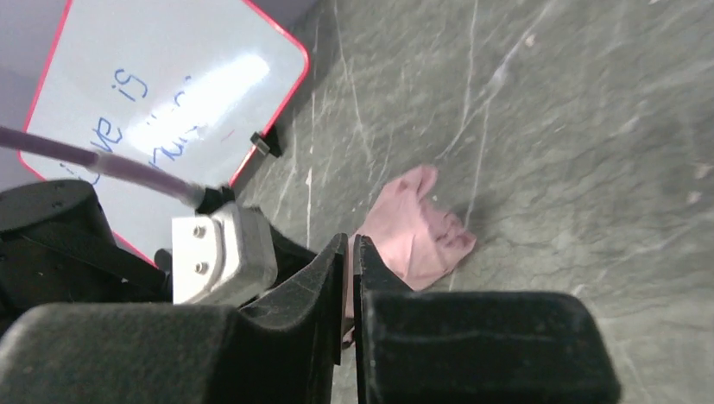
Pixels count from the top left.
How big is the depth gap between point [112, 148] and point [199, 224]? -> ~14.0 inches
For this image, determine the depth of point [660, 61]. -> ~8.5 inches
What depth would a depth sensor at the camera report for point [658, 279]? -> ~7.5 inches
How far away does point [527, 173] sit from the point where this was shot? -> ~10.1 inches
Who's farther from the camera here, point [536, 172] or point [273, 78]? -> point [273, 78]
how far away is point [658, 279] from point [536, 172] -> ~3.7 inches
